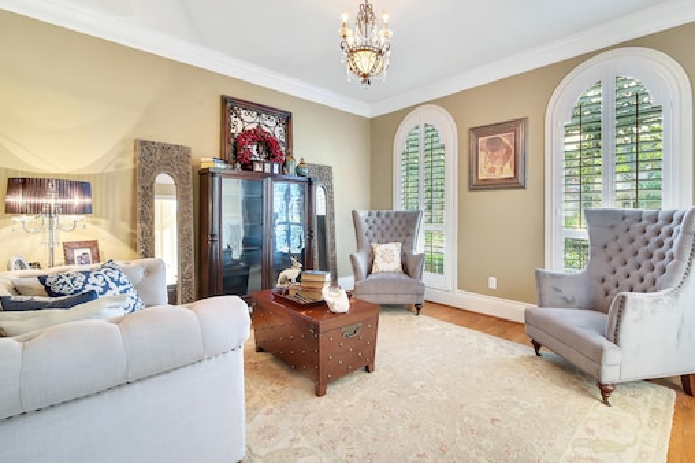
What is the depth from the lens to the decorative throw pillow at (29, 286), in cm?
162.1
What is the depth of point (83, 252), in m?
2.725
